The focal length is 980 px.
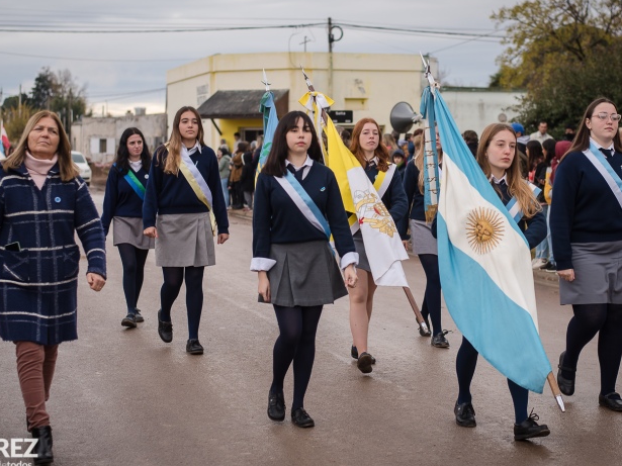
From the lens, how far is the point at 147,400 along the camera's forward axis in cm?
708

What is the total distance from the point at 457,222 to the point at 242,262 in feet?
31.4

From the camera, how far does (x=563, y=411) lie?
6440 mm

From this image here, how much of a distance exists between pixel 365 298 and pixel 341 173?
3.47 ft

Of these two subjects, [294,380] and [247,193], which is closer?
[294,380]

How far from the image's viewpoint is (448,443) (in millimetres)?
6134

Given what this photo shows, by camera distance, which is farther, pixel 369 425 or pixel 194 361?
pixel 194 361

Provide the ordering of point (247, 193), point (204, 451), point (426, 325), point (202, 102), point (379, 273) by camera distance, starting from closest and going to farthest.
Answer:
point (204, 451), point (379, 273), point (426, 325), point (247, 193), point (202, 102)

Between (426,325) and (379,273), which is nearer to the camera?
(379,273)

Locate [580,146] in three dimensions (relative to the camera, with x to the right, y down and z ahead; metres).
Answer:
(1.92, -0.62, 7.01)

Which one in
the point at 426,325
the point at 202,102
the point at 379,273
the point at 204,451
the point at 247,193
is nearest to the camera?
the point at 204,451

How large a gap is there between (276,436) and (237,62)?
1678 inches

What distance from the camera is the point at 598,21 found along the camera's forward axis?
161ft

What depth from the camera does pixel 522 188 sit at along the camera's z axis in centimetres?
682

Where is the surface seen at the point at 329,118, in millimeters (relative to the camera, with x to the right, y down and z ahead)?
(154, -969, 8301)

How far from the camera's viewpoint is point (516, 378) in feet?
20.0

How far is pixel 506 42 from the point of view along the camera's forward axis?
5120 centimetres

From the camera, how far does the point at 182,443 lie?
238 inches

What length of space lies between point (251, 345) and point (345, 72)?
38.5 meters

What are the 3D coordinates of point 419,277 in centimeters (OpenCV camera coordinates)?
(158, 65, 1432)

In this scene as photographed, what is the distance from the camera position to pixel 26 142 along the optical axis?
5924 millimetres

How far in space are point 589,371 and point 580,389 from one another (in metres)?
0.66

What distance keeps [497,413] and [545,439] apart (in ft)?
2.10
